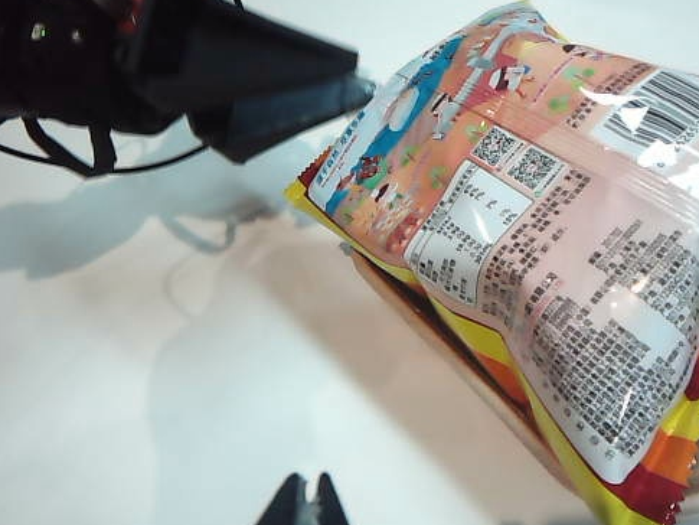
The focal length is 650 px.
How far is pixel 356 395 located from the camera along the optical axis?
11.64 inches

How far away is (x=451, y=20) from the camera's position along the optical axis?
0.449 metres

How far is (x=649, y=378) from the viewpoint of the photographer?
16.5cm

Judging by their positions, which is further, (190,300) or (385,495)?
(190,300)

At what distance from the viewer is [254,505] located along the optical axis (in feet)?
0.932

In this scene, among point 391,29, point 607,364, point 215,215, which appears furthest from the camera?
point 391,29

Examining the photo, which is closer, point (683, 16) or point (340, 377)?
point (340, 377)

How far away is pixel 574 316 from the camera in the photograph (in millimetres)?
173

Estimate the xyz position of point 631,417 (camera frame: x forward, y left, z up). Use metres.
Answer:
(0.165, -0.071, -0.039)

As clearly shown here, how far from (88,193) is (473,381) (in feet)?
1.167

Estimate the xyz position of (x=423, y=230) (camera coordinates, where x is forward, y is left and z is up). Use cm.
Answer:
(21.7, -2.5, 1.1)

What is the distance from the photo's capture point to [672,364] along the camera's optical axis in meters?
0.166

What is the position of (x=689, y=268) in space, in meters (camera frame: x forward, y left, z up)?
(0.167, -0.087, -0.002)

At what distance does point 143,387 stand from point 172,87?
0.174 meters

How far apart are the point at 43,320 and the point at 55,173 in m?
0.170

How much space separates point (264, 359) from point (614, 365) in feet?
0.653

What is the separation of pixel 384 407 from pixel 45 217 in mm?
346

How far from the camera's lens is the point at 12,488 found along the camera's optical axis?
34.8cm

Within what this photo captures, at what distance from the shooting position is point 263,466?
0.963 ft

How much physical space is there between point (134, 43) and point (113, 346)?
0.201m

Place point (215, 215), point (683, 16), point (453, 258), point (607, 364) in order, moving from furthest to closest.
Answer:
point (215, 215) → point (683, 16) → point (453, 258) → point (607, 364)

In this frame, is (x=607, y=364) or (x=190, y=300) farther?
(x=190, y=300)

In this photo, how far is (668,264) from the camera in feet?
0.549
